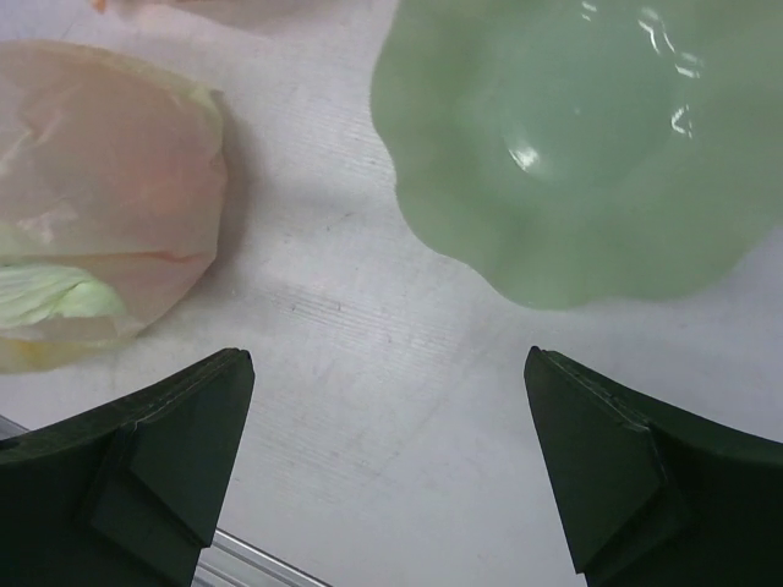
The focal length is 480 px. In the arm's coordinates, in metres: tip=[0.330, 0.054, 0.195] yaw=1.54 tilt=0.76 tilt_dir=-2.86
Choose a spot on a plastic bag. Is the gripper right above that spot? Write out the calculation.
Plastic bag: pixel (113, 165)
Spot straight below the gripper: (462, 277)
Offset right in the image ≈ -0.187 m
Offset up in the image ≈ 0.070 m
Image right, in the arm's axes = (cos(yaw), sin(yaw)) = (cos(1.54), sin(1.54)) = (0.031, 1.000)
Image up, in the arm's axes = (-sin(yaw), cos(yaw)) = (-1.000, 0.031)
Move = offset right * image right + offset up * image up = -0.187 * (0.031, 1.000) + 0.070 * (-1.000, 0.031) = (-0.076, -0.185) m
New position = tip + move = (0.330, 0.054) + (-0.076, -0.185) = (0.254, -0.131) m
Distance to move = sqrt((-0.076)^2 + (-0.185)^2) = 0.200 m
Lined up (within 0.02 m)? 0.200 >= 0.02, so no
